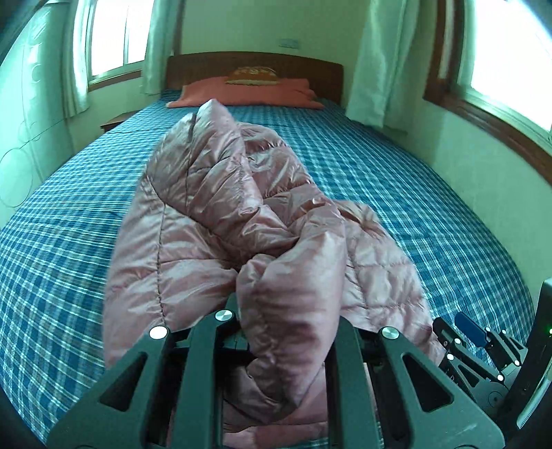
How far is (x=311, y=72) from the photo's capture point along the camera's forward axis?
4.562ft

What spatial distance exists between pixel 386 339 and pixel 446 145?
0.897 meters

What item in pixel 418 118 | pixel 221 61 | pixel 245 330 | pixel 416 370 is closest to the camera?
pixel 416 370

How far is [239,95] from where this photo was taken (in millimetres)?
1120

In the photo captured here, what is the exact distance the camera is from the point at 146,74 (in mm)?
1125

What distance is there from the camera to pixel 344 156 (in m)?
0.605

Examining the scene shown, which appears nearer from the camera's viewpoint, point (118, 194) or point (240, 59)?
point (118, 194)

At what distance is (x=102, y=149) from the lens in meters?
0.560

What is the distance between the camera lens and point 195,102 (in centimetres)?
109.5

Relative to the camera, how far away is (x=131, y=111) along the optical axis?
4.661ft

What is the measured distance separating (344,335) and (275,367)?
0.028 meters

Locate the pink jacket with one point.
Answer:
(242, 221)

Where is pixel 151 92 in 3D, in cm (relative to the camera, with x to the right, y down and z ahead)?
(-95.9, -103.5, 123.2)

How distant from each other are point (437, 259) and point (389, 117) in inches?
28.28

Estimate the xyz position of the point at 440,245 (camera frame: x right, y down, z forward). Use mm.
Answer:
(348, 44, 345)

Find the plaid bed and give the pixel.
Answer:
[69, 221]

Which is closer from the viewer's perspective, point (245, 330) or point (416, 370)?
point (416, 370)

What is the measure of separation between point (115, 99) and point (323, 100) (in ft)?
6.176

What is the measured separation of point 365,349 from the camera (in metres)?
0.065
